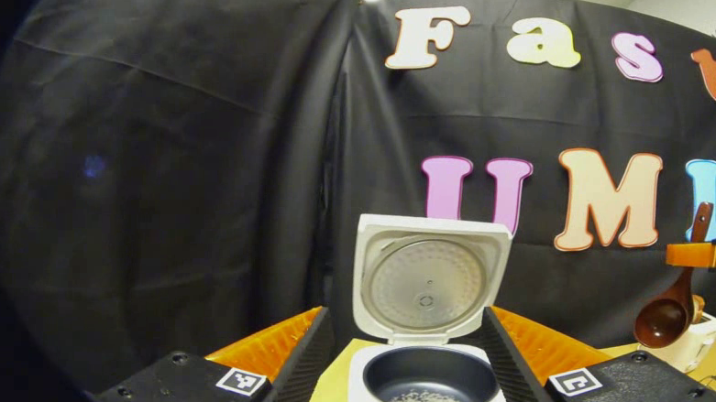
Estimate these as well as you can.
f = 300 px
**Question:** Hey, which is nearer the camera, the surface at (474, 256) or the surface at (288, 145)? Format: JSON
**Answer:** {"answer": "surface at (474, 256)"}

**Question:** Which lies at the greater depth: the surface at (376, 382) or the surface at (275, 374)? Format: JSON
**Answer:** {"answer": "surface at (376, 382)"}

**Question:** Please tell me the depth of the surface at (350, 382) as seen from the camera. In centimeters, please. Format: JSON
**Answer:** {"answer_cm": 35.4}

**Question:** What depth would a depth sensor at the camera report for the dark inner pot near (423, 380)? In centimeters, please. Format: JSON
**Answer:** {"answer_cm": 43.9}

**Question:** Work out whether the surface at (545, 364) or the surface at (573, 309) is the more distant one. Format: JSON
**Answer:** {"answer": "surface at (573, 309)"}

